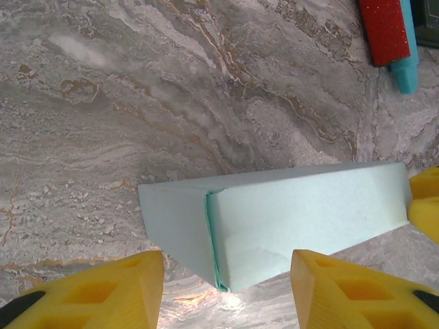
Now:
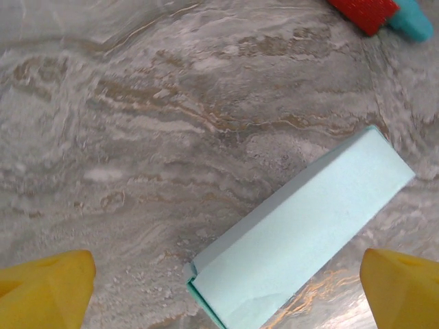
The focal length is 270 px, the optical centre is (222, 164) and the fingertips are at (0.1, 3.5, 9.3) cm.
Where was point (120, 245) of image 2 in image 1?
[69, 150]
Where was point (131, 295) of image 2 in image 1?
[61, 216]
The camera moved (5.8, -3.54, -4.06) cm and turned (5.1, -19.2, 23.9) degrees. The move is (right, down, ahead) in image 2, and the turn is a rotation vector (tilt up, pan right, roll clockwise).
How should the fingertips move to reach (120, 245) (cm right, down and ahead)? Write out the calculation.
In image 1: (69, 150)
Lens distortion: small
With the camera's turn undone = (69, 150) rotated by (-5.1, 19.2, -23.9) degrees = (181, 213)
Disparity in x = 181 - 120 = 61 px
Pixels from centre = 181 - 222 = -41 px
Depth = (focal length · move right - pixels from centre · move ahead) / disparity = (270 · 5.8 - (-41) · (-4.06)) / 61 = (1566 - 166.46) / 61 = 1399.54 / 61 = 22.9 cm
Right of the camera = (x - centre x) · depth / focal length = (120 - 222) · 22.9 / 270 = -8.7 cm
Down from the camera = (y - centre y) · depth / focal length = (245 - 164) · 22.9 / 270 = 6.9 cm
From the fingertips = (right, down, depth) - fingertips = (-8.7, 6.9, 22.9) - (0.1, 3.5, 9.3) = (-8.8, 3.4, 13.6) cm
Between the fingers? no
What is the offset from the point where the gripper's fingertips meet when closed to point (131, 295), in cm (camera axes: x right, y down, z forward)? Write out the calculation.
In image 1: (61, 216)
Lens distortion: small
With the camera's turn undone = (61, 216) rotated by (-5.1, 19.2, -23.9) degrees = (197, 272)
Disparity in x = 197 - 131 = 66 px
Pixels from centre = 197 - 222 = -25 px
Depth = (focal length · move right - pixels from centre · move ahead) / disparity = (270 · 5.8 - (-25) · (-4.06)) / 66 = (1566 - 101.5) / 66 = 1464.5 / 66 = 22.2 cm
Right of the camera = (x - centre x) · depth / focal length = (131 - 222) · 22.2 / 270 = -7.5 cm
Down from the camera = (y - centre y) · depth / focal length = (295 - 164) · 22.2 / 270 = 10.8 cm
From the fingertips = (right, down, depth) - fingertips = (-7.5, 10.8, 22.2) - (0.1, 3.5, 9.3) = (-7.6, 7.3, 12.9) cm
Between the fingers? no
